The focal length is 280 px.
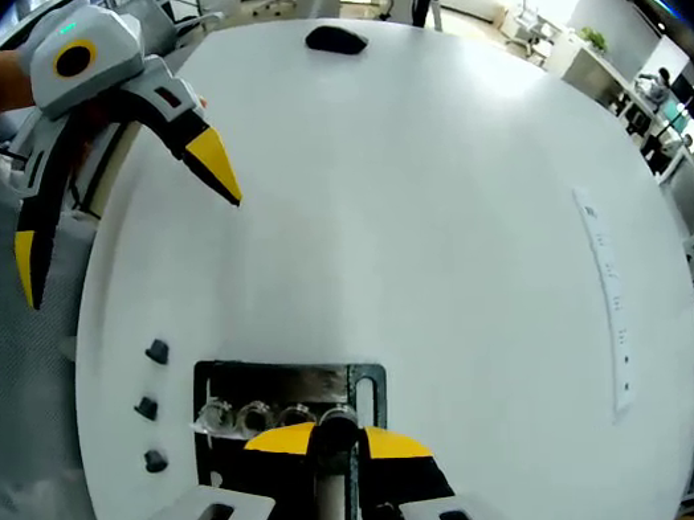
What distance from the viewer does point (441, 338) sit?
200 mm

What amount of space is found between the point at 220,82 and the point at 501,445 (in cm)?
52.2

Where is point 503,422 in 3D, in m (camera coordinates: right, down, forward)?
(0.132, 0.128, 0.175)

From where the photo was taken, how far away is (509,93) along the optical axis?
36.7 centimetres

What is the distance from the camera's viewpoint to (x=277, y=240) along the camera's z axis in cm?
22.0

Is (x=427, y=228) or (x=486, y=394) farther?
(x=427, y=228)

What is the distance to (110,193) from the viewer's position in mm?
231

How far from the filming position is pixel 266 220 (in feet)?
0.742

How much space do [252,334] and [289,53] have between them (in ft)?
1.352

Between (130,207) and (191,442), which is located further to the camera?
(130,207)

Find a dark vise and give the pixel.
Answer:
[208, 379]

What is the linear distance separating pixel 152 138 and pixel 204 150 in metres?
0.222

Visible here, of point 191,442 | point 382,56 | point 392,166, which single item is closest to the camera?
point 191,442

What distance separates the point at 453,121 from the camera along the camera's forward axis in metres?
0.303

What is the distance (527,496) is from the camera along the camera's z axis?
146mm

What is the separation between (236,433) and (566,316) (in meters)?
0.300

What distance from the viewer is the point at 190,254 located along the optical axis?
0.209m

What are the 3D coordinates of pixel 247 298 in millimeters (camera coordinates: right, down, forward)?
(-75, 28, 199)

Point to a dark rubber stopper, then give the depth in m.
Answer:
(331, 432), 0.110 m
